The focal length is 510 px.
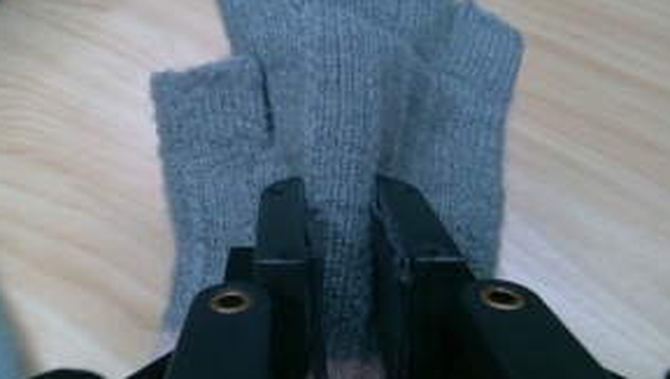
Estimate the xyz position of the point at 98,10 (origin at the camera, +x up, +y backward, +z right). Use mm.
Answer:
(104, -281, -137)

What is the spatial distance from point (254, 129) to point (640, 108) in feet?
0.737

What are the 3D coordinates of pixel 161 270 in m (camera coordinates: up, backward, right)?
(-0.036, -0.217, -0.077)

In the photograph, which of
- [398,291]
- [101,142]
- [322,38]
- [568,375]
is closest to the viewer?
[568,375]

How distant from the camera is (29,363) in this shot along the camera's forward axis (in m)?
0.198

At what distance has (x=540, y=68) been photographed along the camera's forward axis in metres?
0.272

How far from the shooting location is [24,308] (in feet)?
0.680

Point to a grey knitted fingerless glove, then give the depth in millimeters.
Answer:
[350,80], 108 millimeters

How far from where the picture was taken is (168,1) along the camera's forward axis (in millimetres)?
286

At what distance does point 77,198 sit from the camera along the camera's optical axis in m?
0.230

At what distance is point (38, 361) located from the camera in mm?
198

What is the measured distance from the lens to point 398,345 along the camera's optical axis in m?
0.080

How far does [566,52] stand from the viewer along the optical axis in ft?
0.910

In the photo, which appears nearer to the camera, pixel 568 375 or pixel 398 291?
pixel 568 375

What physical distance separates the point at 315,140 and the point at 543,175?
0.173m

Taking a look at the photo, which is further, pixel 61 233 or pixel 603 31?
pixel 603 31

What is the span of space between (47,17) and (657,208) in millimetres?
332

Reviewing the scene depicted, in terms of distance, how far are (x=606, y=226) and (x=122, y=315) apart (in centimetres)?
21.5
